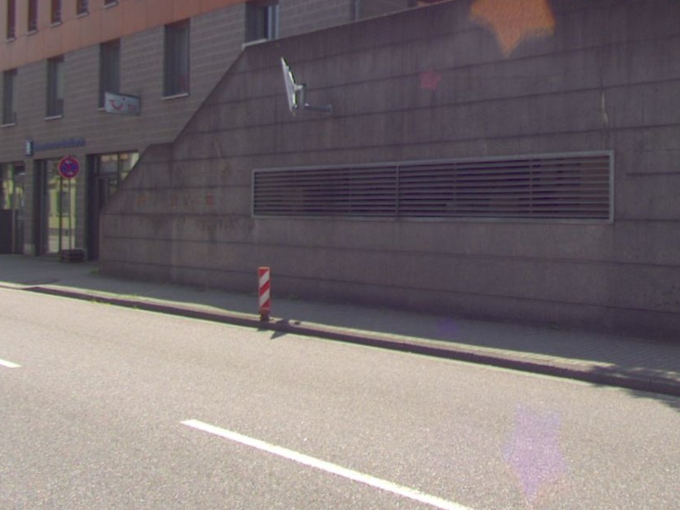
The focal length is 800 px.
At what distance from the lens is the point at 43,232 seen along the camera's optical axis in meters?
26.7

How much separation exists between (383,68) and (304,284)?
3657 mm

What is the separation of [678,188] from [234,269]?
8428 mm

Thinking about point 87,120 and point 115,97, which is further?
point 87,120

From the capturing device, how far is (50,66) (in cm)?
2567

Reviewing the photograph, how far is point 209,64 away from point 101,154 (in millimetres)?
5556

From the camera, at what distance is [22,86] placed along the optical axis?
88.2 ft

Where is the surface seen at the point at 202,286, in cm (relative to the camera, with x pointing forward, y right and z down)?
(1543, -251, 54)

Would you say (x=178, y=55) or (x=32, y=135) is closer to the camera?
(x=178, y=55)

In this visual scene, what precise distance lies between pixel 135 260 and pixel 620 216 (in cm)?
1118

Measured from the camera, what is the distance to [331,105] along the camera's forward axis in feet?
41.4

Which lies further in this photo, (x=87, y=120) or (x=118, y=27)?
(x=87, y=120)

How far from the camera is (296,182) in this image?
13432 mm

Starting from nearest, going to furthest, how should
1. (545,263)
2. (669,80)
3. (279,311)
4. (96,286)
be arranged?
(669,80), (545,263), (279,311), (96,286)

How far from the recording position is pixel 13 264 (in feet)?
78.9

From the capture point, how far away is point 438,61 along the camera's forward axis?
35.7 ft

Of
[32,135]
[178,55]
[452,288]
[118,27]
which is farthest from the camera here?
[32,135]

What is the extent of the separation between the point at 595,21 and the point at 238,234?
24.9 feet

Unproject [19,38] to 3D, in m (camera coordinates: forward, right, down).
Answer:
(26.95, -10.30, -6.87)

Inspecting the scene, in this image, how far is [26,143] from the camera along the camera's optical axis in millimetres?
26425

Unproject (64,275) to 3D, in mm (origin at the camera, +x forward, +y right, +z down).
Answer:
(19440, -6258, 419)

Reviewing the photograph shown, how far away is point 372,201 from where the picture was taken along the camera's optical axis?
13.3 meters

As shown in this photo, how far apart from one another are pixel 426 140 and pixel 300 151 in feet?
9.17
